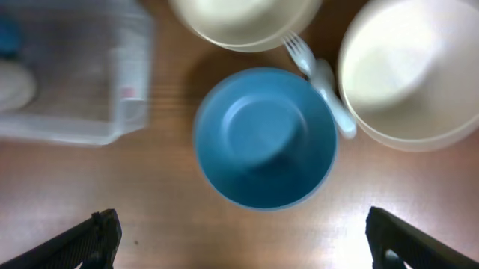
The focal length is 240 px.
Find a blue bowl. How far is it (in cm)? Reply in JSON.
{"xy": [265, 134], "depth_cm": 35.4}
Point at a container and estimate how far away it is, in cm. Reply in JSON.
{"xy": [87, 48], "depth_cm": 37.2}
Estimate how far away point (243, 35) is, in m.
0.32
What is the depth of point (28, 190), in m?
0.40
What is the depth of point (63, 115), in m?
0.39
